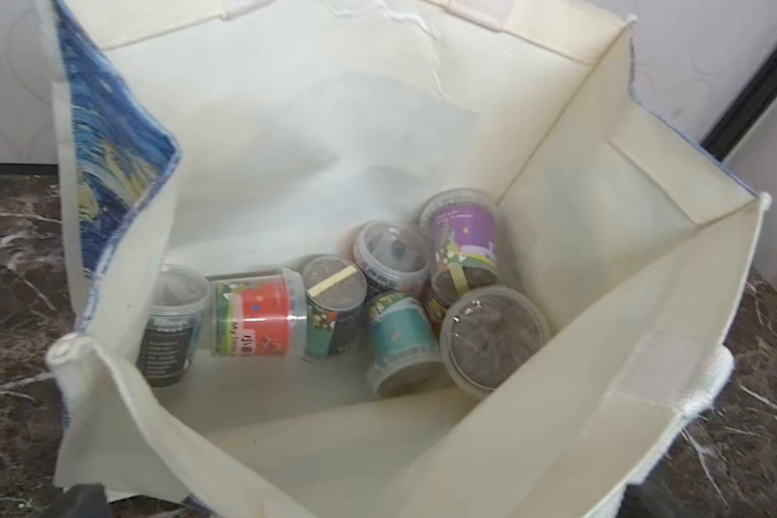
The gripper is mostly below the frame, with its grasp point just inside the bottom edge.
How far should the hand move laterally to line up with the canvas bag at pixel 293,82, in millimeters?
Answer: For the canvas bag at pixel 293,82: 43 millimeters to the left.
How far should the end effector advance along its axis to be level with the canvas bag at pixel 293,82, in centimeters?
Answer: The canvas bag at pixel 293,82 is 26.6 centimeters ahead.
